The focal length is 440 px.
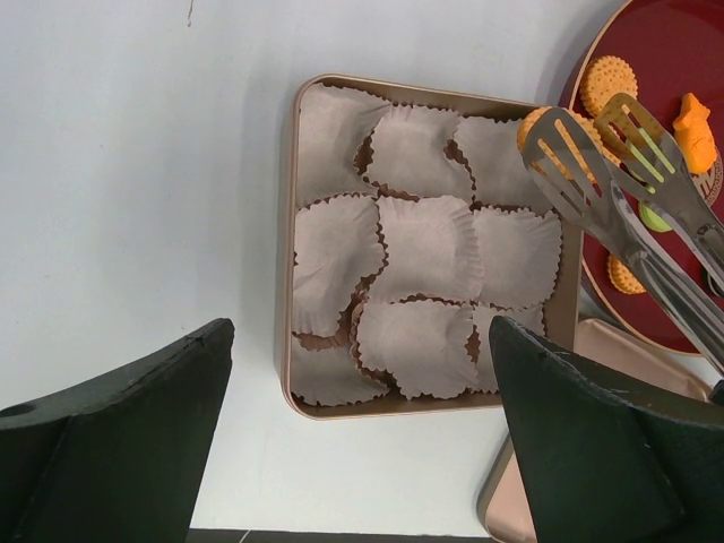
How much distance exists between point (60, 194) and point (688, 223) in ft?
1.052

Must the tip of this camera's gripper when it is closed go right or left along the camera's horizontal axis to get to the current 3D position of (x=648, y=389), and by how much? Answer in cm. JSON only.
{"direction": "right", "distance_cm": 5.8}

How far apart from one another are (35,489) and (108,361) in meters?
0.218

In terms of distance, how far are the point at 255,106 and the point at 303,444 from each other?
8.52 inches

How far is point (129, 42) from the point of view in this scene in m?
0.245

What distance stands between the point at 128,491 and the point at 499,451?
306mm

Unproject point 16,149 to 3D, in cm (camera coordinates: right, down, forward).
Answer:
(-18.6, -6.7, 23.3)

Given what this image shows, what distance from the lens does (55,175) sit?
0.784 ft

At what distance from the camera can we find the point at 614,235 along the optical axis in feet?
0.681

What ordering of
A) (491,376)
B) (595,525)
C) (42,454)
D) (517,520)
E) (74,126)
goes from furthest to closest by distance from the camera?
(517,520) → (491,376) → (74,126) → (595,525) → (42,454)

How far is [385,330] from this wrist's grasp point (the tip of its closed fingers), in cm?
13.6

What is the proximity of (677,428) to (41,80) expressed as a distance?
0.304 meters

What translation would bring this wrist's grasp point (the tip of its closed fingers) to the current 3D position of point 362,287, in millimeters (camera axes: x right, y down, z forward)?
(0, -10, 121)

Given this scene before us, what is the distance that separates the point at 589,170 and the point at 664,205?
38 millimetres

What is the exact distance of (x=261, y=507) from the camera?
0.938ft

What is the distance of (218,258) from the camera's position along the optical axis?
10.52 inches

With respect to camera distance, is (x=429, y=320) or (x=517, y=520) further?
(x=517, y=520)

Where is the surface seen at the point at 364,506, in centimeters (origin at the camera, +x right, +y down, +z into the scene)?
(-0.1, 16.2, 30.7)

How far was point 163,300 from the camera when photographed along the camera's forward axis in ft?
0.851

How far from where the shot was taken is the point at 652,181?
21.1 centimetres

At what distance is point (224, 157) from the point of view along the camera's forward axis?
0.264 m

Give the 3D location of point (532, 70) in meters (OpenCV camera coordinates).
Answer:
(0.121, -0.149, 0.320)

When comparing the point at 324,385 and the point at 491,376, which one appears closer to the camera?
the point at 324,385

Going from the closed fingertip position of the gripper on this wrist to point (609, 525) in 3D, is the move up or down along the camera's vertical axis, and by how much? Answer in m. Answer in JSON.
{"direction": "down", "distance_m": 0.028}

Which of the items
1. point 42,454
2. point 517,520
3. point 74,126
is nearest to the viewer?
point 42,454

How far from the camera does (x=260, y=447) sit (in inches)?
11.13

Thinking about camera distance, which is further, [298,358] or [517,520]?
[517,520]
